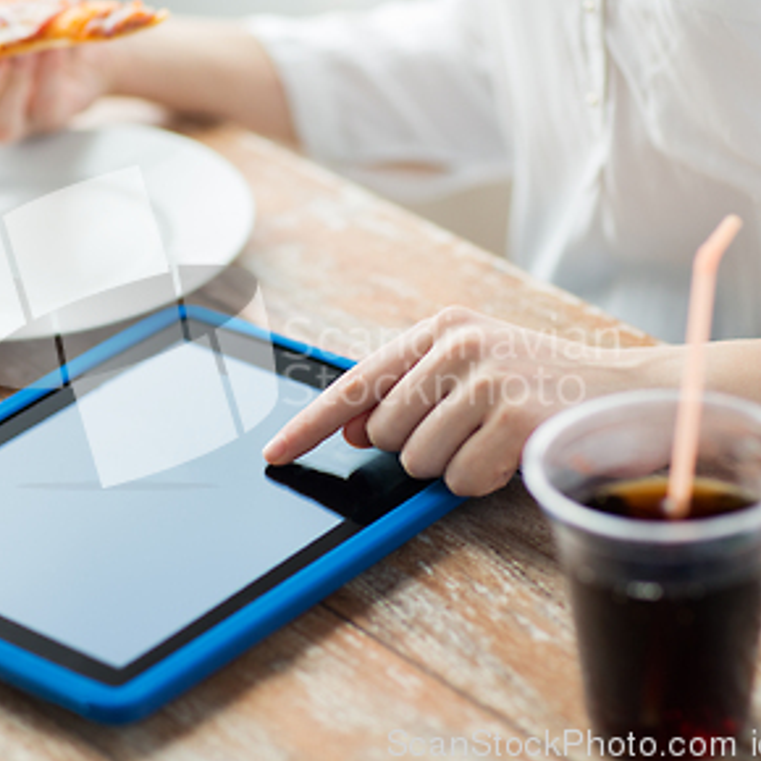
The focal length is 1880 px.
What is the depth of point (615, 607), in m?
0.644
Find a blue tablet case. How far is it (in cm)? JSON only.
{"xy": [51, 673], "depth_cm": 70.9}
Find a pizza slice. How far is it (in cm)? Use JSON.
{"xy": [30, 27], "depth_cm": 110.9}
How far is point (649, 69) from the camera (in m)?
1.024
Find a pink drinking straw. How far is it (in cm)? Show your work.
Pixel: (696, 366)
Endpoints: (673, 518), (728, 216)
Span in pixels = √((728 - 673)² + (518 - 216)²) = 307 px
True span ≈ 10.4 cm
Distance from the camera = focal length × true span / span in pixels = 1880 × 10.4 / 307 = 63.7 cm
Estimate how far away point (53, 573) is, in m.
0.763
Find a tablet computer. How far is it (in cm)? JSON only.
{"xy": [119, 520], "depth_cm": 79.0}
